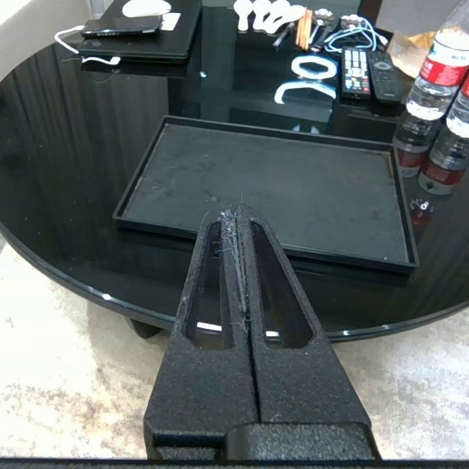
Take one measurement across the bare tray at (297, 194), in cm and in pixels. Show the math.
Real size ≈ 36.7 cm
Opposite edges: (136, 171), (405, 211)
Size in pixels = sqrt((405 - 136)^2 + (211 - 171)^2) = 272 px
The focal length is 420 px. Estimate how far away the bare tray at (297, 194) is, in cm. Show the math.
Distance = focal length * real size / size in pixels = 420 * 36.7 / 272 = 56.7 cm
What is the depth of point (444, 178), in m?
0.61
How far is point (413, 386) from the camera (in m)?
0.86
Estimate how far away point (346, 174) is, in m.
0.60
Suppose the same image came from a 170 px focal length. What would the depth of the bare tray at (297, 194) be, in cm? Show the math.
Distance = focal length * real size / size in pixels = 170 * 36.7 / 272 = 22.9 cm
